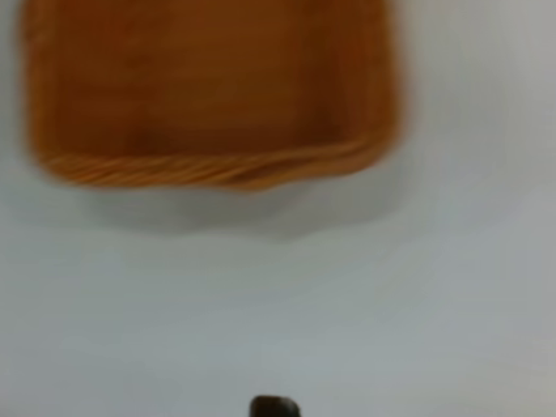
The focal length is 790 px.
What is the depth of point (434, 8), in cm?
48.4
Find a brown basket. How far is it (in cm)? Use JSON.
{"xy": [207, 46], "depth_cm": 50.8}
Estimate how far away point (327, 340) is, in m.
0.445
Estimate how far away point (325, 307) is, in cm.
45.0
